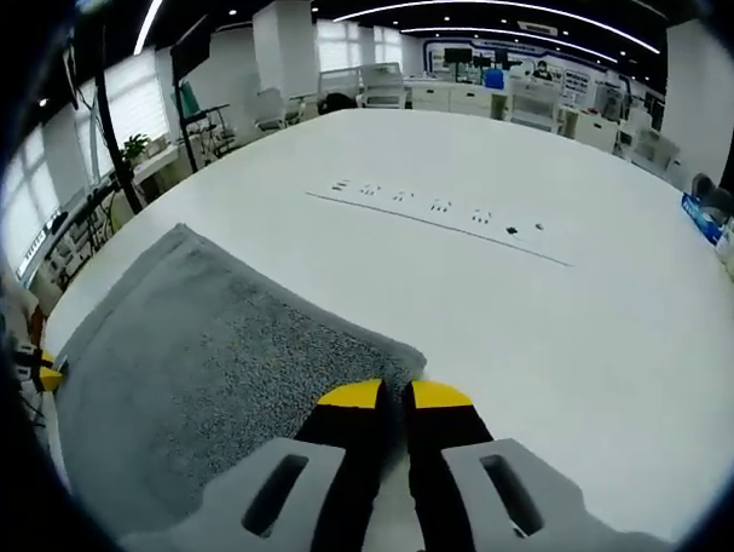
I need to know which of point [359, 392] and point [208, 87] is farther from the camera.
point [208, 87]
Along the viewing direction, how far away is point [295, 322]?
about 147 mm
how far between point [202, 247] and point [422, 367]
about 233 mm
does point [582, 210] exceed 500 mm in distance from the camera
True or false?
false
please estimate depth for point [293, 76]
about 3020 mm
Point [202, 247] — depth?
about 222 mm
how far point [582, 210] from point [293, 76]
about 4389 mm
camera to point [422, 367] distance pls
about 122 mm
